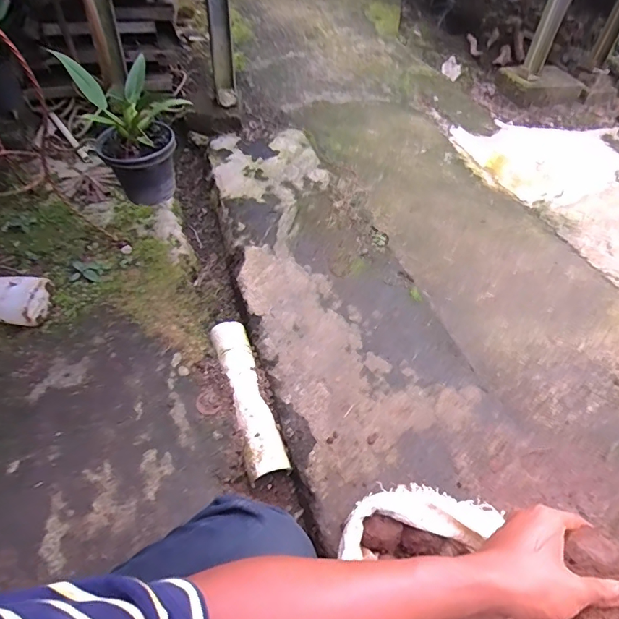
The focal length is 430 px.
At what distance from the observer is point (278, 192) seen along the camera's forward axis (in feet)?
4.63

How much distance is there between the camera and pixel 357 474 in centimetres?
84.1

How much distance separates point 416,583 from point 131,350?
2.757ft

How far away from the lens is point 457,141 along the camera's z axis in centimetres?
169.9

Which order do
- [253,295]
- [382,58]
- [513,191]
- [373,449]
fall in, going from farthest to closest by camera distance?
[382,58] → [513,191] → [253,295] → [373,449]

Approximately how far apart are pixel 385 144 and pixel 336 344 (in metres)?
0.97

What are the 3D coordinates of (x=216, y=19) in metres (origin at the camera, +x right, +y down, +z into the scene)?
(-0.315, -0.982, 1.474)

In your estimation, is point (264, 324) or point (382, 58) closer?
point (264, 324)

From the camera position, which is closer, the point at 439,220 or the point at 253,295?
the point at 253,295

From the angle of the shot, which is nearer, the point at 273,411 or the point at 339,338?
the point at 273,411

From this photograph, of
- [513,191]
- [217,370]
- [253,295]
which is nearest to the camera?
[217,370]

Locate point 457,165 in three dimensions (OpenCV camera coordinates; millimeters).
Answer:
(541, -528, 1590)

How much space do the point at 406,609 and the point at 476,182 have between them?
4.780 feet

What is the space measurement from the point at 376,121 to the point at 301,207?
0.66 m

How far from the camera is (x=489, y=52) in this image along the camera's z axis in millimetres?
2376

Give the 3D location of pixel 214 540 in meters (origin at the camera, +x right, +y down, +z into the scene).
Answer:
(-0.084, 0.205, 0.386)

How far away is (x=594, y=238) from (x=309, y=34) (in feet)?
6.08

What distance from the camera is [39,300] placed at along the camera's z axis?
3.259 feet

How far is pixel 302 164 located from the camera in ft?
5.02

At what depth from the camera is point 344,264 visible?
3.986ft

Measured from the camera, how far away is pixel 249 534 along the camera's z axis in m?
0.38

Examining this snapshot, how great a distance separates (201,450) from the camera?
0.87 meters

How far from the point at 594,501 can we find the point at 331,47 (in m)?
2.30
